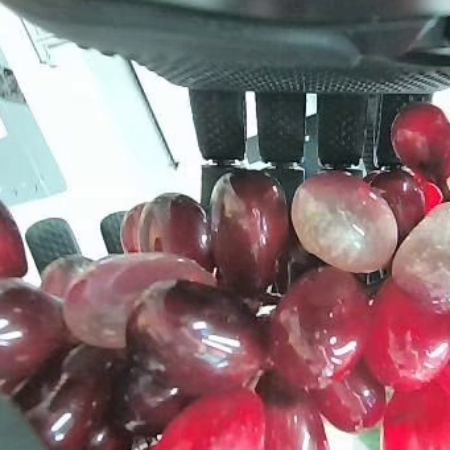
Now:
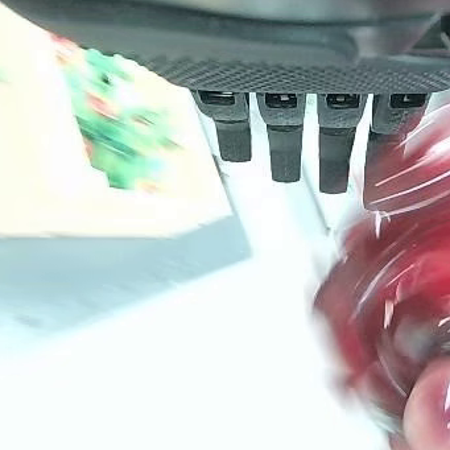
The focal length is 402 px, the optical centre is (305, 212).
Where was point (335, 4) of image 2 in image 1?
moved
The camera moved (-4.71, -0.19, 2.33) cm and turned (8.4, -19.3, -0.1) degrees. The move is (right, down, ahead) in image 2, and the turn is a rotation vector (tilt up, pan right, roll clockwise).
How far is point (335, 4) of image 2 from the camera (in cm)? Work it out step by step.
Same point in image 1: it moved, so can't triangulate
Depth ≈ 5.2 cm
